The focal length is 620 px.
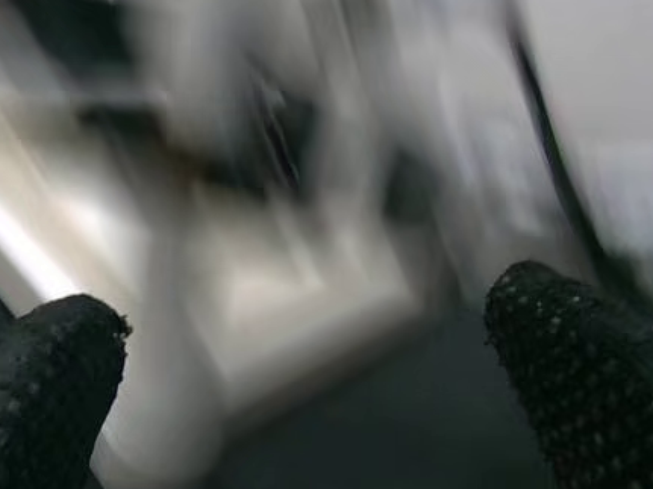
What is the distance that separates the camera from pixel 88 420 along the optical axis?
80mm

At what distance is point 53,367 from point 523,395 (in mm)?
66

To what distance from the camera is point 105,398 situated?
0.291 feet

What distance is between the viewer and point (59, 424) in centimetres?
7.0

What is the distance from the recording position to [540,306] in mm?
91

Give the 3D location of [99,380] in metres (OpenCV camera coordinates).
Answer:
(-0.032, 0.019, 0.083)

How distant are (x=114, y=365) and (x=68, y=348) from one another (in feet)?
0.064

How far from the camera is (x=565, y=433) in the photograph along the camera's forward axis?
8.3 cm

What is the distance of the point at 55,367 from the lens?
0.228ft

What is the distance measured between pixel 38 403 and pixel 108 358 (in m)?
0.023

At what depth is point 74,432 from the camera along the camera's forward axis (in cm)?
7.4

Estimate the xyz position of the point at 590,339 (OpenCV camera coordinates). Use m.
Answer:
(0.032, 0.012, 0.079)

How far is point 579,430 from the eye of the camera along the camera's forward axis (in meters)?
0.080

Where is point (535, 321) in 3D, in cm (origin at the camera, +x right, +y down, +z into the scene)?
(2.9, 1.1, 9.1)

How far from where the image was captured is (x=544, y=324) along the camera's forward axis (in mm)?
88
